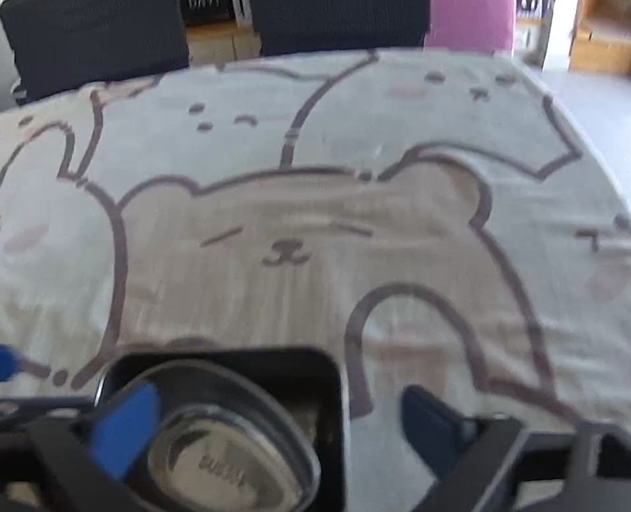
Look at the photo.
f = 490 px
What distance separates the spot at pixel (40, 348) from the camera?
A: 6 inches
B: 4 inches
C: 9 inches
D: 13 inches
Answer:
D
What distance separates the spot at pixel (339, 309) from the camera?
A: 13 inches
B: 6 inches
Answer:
A
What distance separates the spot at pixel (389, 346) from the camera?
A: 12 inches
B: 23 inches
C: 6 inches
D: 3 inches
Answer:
A
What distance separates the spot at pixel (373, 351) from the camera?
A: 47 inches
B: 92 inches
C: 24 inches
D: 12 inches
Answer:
D
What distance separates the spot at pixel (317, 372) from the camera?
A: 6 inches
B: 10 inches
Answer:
B
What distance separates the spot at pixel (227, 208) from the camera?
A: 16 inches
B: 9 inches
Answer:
A
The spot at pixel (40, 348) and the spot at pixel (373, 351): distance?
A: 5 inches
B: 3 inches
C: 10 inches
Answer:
C
